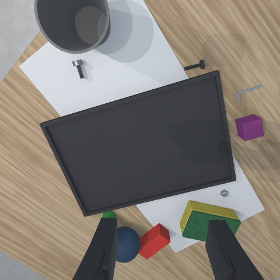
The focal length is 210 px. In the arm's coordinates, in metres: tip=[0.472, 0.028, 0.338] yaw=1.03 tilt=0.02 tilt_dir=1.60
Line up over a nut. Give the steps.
Nut: pixel (224, 195)
Where the gripper would land: (149, 117)
Offset right in the image ≈ 0.153 m
Offset up in the image ≈ -0.160 m
Image right, in the arm's axes = (cos(yaw), sin(yaw)) = (cos(1.03), sin(1.03)) = (0.515, 0.857)
Image up, in the arm's axes = (-sin(yaw), cos(yaw)) = (-0.857, 0.515)
Move = offset right × image right + offset up × image up = 0.153 × (0.515, 0.857) + (-0.160) × (-0.857, 0.515) = (0.216, 0.049) m
New position = tip + move = (0.472, 0.028) + (0.216, 0.049) = (0.688, 0.077) m
Distance to move = √(0.216² + 0.049²) = 0.221 m
Lined up before the move (within 0.02 m)? 0.221 ≥ 0.02, so no
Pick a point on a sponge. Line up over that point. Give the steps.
Sponge: pixel (201, 217)
Where the gripper would land: (149, 117)
Offset right in the image ≈ 0.099 m
Offset up in the image ≈ -0.187 m
Image right, in the arm's axes = (cos(yaw), sin(yaw)) = (cos(1.03), sin(1.03)) = (0.515, 0.857)
Image up, in the arm's axes = (-sin(yaw), cos(yaw)) = (-0.857, 0.515)
Move = offset right × image right + offset up × image up = 0.099 × (0.515, 0.857) + (-0.187) × (-0.857, 0.515) = (0.211, -0.011) m
New position = tip + move = (0.472, 0.028) + (0.211, -0.011) = (0.683, 0.017) m
Distance to move = √(0.211² + (-0.011)²) = 0.211 m
Lined up before the move (within 0.02 m)? 0.211 ≥ 0.02, so no
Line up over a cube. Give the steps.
Cube: pixel (249, 127)
Where the gripper would land: (149, 117)
Offset right in the image ≈ 0.164 m
Offset up in the image ≈ -0.010 m
Image right, in the arm's axes = (cos(yaw), sin(yaw)) = (cos(1.03), sin(1.03)) = (0.515, 0.857)
Image up, in the arm's axes = (-sin(yaw), cos(yaw)) = (-0.857, 0.515)
Move = offset right × image right + offset up × image up = 0.164 × (0.515, 0.857) + (-0.010) × (-0.857, 0.515) = (0.093, 0.135) m
New position = tip + move = (0.472, 0.028) + (0.093, 0.135) = (0.565, 0.163) m
Distance to move = √(0.093² + 0.135²) = 0.164 m
Lined up before the move (within 0.02 m)? 0.164 ≥ 0.02, so no
